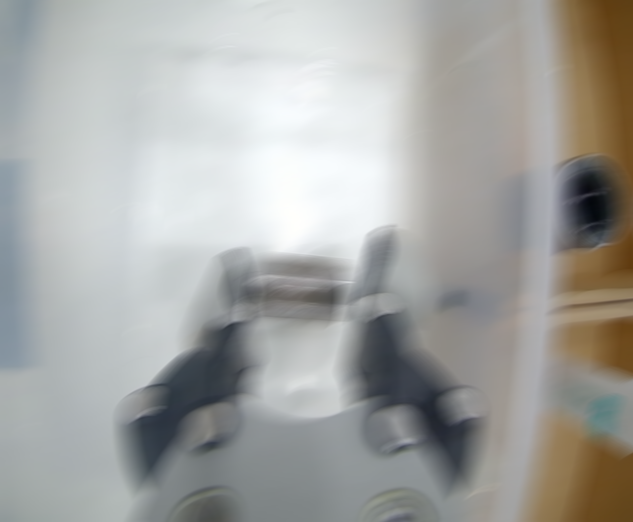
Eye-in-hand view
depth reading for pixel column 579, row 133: 204 millimeters.
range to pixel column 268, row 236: 167 millimeters.
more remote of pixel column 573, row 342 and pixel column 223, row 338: Pixel column 573, row 342.
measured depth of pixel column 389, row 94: 173 millimeters.
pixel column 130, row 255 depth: 153 millimeters.
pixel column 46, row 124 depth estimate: 138 millimeters.
